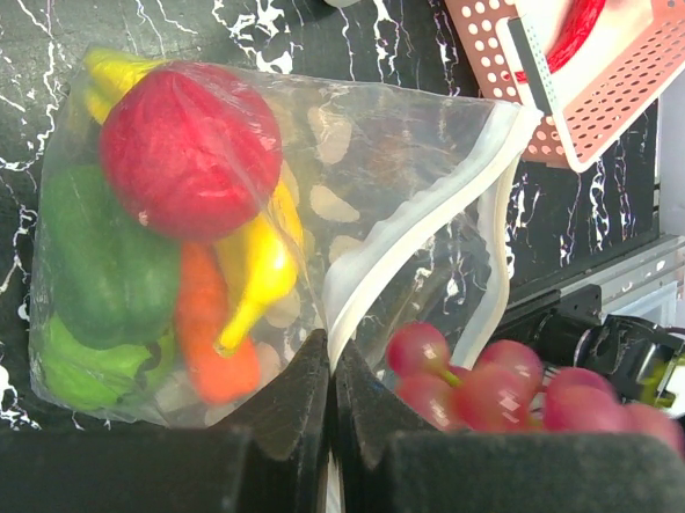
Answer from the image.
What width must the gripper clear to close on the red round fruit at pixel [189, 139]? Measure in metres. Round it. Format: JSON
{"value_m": 0.07}
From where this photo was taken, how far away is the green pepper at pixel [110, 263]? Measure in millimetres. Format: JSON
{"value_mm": 222}
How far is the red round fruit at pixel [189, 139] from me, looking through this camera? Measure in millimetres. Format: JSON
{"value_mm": 188}
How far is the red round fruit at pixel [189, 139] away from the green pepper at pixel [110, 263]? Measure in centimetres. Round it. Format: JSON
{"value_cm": 7}
